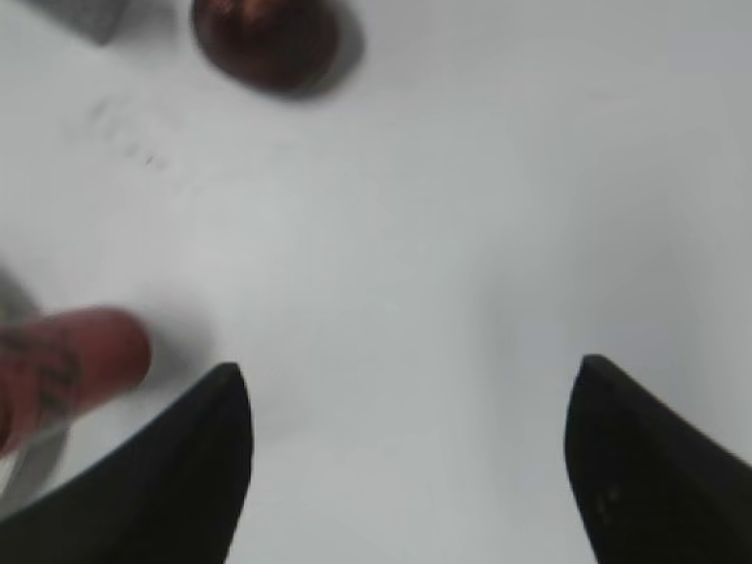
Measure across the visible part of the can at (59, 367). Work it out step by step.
Physical span ≈ 4.8 cm
Edge pixels: (34, 320), (83, 412)
Span in the image = √((83 − 34)² + (412 − 320)²) = 104 px
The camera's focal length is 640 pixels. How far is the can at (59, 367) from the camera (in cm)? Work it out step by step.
Depth = focal length × physical span ÷ span in the image = 640 × 4.8 ÷ 104 = 29.5 cm
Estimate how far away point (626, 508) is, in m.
0.098
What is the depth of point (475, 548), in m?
0.379
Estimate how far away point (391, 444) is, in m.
0.374
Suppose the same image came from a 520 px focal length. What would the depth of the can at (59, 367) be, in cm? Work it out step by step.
Depth = focal length × physical span ÷ span in the image = 520 × 4.8 ÷ 104 = 24.0 cm
